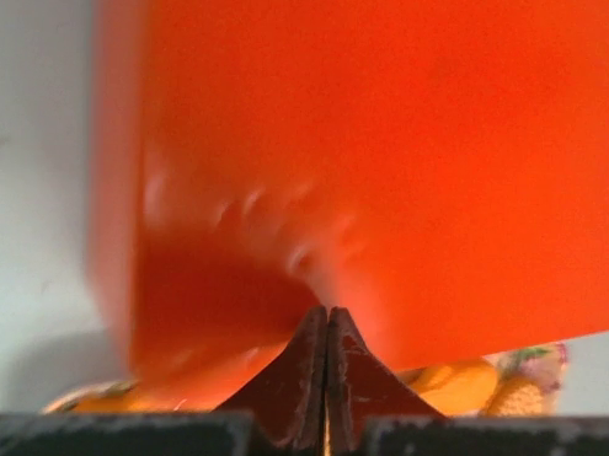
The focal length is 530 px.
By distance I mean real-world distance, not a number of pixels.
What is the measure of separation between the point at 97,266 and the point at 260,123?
7.2 centimetres

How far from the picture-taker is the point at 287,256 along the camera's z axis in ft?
0.466

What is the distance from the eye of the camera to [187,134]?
0.126 m

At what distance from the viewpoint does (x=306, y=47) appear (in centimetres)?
13.2

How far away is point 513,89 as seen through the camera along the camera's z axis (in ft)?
0.536

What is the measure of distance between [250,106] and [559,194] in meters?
0.120

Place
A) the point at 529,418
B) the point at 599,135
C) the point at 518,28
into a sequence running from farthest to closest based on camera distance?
the point at 599,135 → the point at 518,28 → the point at 529,418

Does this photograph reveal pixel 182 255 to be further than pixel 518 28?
No

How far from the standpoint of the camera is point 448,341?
0.598ft

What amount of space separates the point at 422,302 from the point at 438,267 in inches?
0.50

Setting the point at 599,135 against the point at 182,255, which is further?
the point at 599,135

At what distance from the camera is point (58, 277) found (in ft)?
0.575

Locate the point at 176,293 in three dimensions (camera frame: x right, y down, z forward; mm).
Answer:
(-32, 16, 133)

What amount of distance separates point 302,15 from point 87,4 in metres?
0.073

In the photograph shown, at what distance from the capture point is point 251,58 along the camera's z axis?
128mm

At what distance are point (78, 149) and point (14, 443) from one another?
0.497 feet

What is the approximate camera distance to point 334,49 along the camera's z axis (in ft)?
0.443

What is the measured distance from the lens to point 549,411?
318 millimetres

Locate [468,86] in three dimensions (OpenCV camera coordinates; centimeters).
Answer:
(4.8, -4.2, 15.5)

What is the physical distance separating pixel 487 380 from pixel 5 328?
0.730ft

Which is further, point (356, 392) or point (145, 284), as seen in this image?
point (145, 284)

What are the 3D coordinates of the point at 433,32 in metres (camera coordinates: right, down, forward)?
(0.036, -0.054, 0.146)

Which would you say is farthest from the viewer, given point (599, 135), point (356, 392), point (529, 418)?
point (599, 135)
